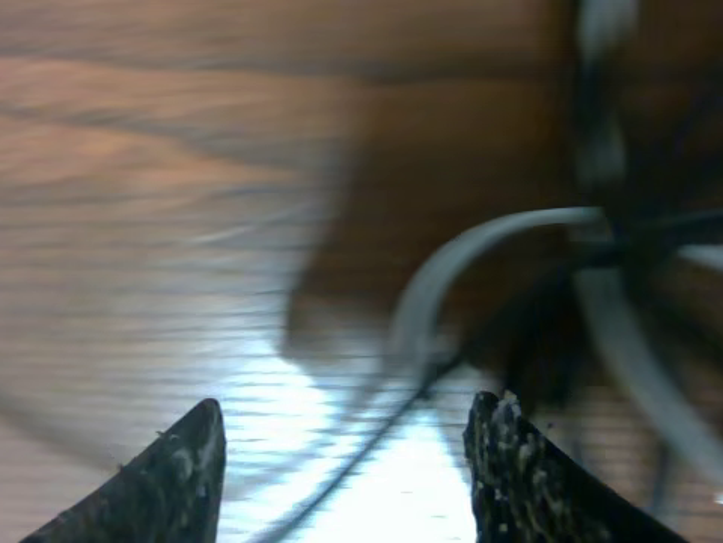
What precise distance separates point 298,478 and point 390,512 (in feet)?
0.08

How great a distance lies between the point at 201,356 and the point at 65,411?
0.04 m

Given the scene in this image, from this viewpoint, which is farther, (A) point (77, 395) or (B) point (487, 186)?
(A) point (77, 395)

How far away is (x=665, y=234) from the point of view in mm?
105

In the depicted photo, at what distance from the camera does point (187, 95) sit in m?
0.11

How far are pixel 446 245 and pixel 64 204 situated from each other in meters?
0.10

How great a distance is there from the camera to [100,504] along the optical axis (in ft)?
0.20

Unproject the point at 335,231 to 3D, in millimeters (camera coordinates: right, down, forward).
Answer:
(-6, -9, 113)

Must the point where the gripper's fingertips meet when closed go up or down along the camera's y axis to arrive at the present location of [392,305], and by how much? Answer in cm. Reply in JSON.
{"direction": "up", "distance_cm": 2.7}

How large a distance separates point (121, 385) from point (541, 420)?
10.6cm

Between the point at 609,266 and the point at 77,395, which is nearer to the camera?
the point at 609,266

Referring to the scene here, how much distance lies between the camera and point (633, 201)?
104mm

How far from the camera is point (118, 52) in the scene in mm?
111

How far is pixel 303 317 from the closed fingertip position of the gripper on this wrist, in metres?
0.03

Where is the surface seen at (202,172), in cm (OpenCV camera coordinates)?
(-3.8, -2.3, 11.4)

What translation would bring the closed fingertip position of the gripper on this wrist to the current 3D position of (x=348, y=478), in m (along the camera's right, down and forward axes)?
(0.002, 0.018, 0.029)

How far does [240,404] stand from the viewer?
0.405 ft

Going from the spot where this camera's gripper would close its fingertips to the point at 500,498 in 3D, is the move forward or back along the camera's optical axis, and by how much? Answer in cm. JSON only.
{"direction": "back", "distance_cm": 1.8}

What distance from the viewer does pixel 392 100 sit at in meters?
0.11

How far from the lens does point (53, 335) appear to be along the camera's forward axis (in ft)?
0.42

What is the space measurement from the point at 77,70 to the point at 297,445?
0.11 m

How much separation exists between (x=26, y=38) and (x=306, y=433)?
119mm

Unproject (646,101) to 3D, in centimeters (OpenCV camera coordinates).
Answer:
(5.7, -3.4, 10.1)

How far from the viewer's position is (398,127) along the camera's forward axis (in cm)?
10.7
